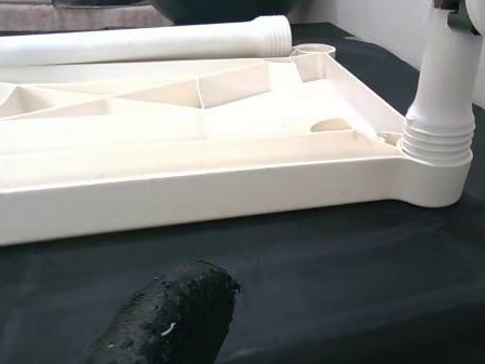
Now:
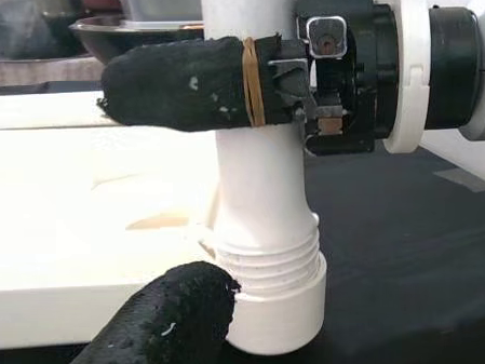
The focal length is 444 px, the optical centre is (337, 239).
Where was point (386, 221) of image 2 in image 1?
hidden
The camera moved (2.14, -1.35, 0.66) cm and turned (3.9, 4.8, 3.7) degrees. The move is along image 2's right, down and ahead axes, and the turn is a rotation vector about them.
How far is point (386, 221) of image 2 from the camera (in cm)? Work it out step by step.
Same point in image 1: hidden, so can't triangulate
Depth by eye ≈ 37.5 cm
